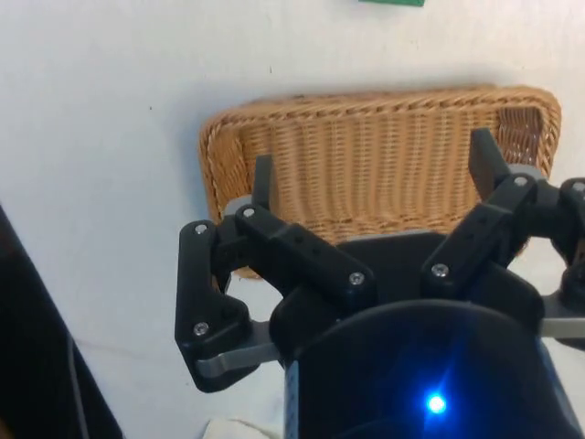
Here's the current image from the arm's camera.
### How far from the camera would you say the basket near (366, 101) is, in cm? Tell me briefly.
Roughly 44.3 centimeters from the viewpoint.

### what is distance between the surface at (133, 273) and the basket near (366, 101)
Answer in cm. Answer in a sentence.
It comes to 33.7 centimeters.

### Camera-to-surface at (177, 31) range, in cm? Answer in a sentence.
The camera is 46.3 centimeters from the surface at (177, 31).

